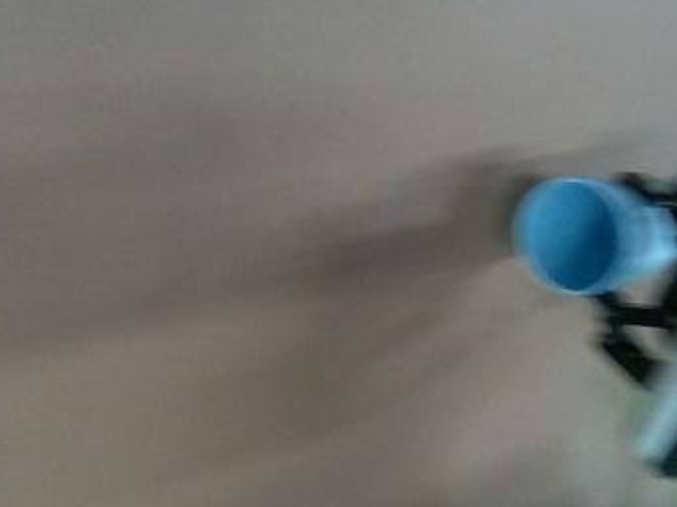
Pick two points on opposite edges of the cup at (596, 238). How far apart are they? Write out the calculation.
Actual size ≈ 7.8 cm
Opposite edges: (582, 179), (610, 292)
Size in the image = √((610 - 582)² + (292 - 179)²) = 116 px
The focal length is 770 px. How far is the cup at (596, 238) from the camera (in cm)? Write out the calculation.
Depth = focal length · actual size / size in the image = 770 · 7.8 / 116 = 51.8 cm
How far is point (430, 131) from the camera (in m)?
0.511
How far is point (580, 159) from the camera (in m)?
0.601
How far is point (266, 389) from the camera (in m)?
0.550
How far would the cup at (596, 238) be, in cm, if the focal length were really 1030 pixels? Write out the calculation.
Depth = focal length · actual size / size in the image = 1030 · 7.8 / 116 = 69.3 cm
